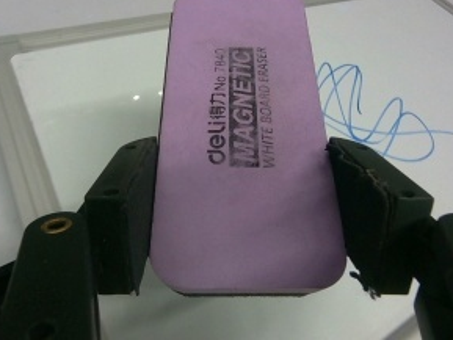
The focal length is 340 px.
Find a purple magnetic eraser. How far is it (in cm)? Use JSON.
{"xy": [248, 240], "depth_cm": 8.2}
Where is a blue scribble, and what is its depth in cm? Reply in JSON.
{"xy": [397, 126], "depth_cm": 23.5}
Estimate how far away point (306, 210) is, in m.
0.09
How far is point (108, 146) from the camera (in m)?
0.18
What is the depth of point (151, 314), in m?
0.14
